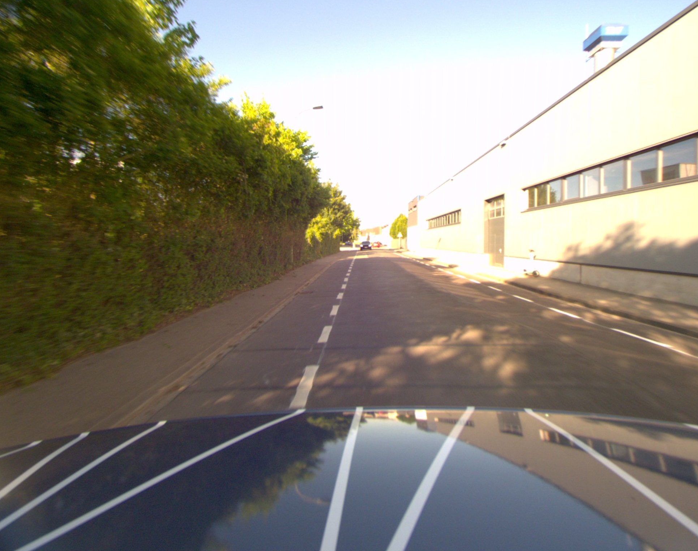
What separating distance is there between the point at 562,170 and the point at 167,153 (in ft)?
45.4

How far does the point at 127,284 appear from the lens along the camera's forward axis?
5.38m

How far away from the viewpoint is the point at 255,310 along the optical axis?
27.4ft

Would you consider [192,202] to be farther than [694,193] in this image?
No

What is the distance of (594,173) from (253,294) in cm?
1250

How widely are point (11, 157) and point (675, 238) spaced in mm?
12599

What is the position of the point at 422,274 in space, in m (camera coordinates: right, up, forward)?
(3.11, 0.05, 13.84)

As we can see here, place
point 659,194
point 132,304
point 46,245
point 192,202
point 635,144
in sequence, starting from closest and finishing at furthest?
point 46,245 → point 132,304 → point 192,202 → point 659,194 → point 635,144

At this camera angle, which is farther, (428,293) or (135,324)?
(428,293)

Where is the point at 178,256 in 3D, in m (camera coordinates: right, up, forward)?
(-3.35, 0.39, 6.61)

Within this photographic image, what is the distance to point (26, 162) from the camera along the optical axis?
12.0 feet

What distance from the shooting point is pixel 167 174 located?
544 cm

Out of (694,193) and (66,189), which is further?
(694,193)

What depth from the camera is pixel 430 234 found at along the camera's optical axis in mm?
38319

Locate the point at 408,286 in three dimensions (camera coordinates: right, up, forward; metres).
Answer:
(1.98, -0.32, 10.83)

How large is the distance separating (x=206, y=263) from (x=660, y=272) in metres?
11.7

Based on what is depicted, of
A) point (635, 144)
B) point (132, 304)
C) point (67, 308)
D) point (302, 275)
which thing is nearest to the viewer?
point (67, 308)

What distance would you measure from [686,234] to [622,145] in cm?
342

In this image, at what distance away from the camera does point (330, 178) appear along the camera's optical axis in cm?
3822

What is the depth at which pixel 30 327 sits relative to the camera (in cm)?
391

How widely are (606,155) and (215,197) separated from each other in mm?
11939

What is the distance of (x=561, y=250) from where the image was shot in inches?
506

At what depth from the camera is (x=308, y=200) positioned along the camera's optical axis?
1397cm
